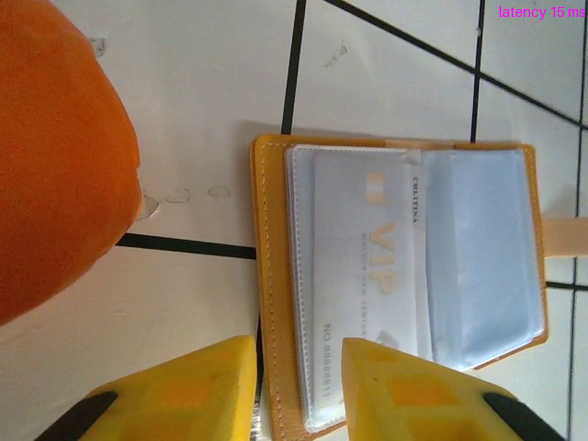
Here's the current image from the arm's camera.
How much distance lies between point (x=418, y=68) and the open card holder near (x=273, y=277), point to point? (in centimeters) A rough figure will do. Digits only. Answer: 11
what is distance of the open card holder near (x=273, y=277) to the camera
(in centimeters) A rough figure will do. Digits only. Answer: 12
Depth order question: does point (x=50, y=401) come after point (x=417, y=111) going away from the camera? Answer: Nope
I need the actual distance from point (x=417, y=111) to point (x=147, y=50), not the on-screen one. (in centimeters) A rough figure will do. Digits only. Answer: 11
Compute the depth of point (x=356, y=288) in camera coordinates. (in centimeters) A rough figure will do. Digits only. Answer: 13
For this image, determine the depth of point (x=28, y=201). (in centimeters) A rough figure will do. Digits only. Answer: 5
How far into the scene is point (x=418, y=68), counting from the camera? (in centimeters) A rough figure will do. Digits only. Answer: 16
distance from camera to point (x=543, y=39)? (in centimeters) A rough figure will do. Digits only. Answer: 21
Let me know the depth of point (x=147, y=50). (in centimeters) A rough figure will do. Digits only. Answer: 11
